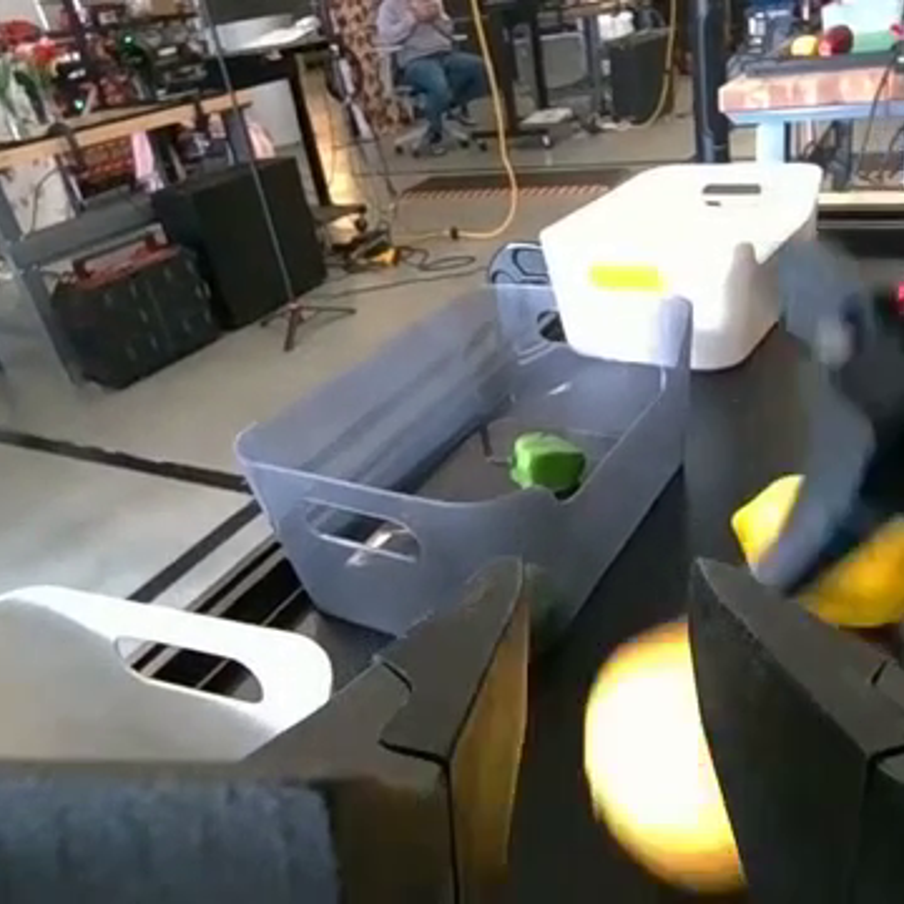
To keep the white bin near (16, 689) in the shot while discarding one half, right or left, which half goes?
right
Would the test x < width / 2 evaluate to true for the white bin near (16, 689)?
yes
